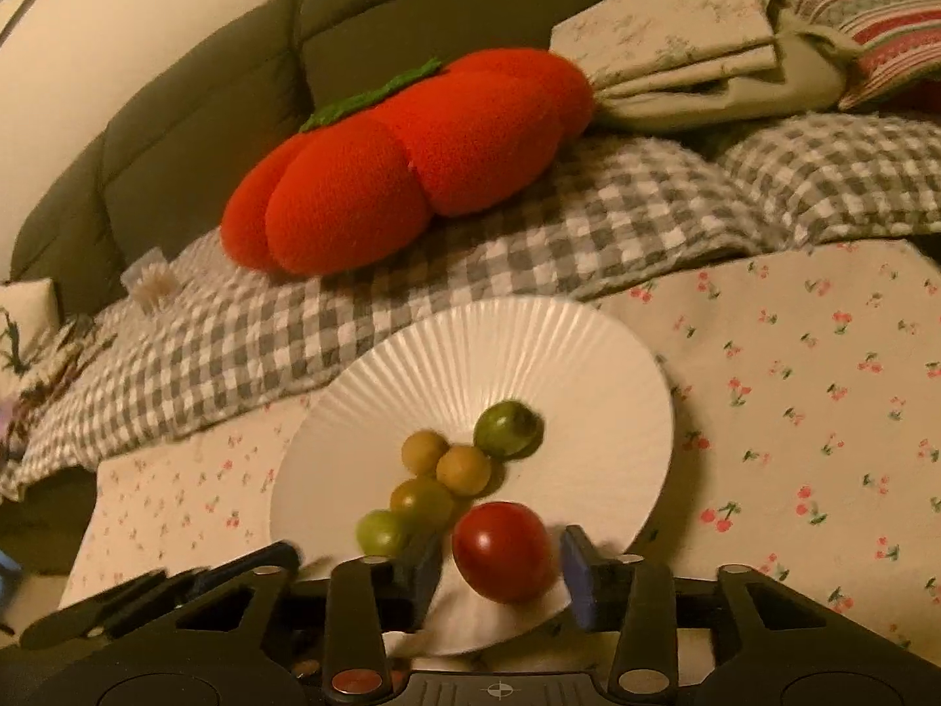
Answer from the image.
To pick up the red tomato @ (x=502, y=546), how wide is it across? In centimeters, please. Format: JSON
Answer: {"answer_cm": 3.0}
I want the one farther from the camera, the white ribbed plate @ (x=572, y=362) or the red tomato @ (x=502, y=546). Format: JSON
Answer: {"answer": "white ribbed plate"}
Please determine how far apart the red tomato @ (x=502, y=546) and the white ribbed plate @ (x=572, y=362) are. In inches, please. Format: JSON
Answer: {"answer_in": 5.5}
